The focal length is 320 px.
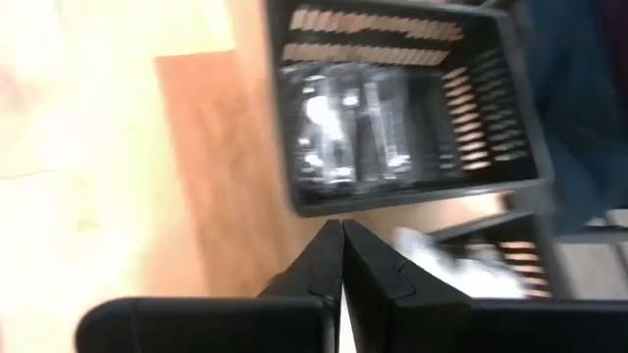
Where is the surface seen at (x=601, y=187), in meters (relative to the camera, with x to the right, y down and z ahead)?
(0.464, 0.013, 0.511)

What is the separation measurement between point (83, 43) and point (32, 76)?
0.031 m

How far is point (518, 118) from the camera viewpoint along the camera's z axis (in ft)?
0.630

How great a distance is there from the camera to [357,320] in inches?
3.22

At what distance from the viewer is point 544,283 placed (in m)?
0.230

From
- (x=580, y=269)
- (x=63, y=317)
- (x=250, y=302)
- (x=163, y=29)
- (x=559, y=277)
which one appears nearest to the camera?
(x=250, y=302)

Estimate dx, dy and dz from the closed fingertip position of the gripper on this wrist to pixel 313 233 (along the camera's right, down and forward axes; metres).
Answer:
(-0.012, 0.014, 0.081)

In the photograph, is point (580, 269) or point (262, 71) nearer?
point (262, 71)

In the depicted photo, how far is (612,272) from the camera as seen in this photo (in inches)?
53.15

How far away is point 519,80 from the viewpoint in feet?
0.635

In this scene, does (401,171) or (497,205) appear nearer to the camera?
(401,171)

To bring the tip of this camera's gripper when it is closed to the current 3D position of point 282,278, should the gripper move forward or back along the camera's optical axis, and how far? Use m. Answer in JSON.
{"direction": "back", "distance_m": 0.045}

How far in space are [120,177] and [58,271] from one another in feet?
0.168

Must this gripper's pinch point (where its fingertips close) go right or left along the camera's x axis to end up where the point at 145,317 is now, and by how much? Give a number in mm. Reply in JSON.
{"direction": "left", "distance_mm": 28}

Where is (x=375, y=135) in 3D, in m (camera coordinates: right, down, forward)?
(0.038, -0.028, 0.204)

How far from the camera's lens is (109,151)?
166 mm

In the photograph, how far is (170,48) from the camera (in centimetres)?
18.7

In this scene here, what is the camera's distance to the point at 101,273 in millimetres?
154

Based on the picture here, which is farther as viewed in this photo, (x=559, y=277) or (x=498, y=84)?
(x=559, y=277)

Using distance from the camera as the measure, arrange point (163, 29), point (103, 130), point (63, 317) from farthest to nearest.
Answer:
point (163, 29) → point (103, 130) → point (63, 317)

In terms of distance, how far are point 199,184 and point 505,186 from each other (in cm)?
17.1

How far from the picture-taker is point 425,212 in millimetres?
218

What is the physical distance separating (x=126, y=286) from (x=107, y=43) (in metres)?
0.133

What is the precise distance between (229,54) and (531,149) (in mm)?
193

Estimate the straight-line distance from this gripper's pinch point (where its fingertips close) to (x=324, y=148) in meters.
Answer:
0.087

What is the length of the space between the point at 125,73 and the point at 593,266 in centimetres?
176.6

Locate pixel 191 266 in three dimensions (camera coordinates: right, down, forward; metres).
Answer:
(-0.066, 0.046, 0.167)
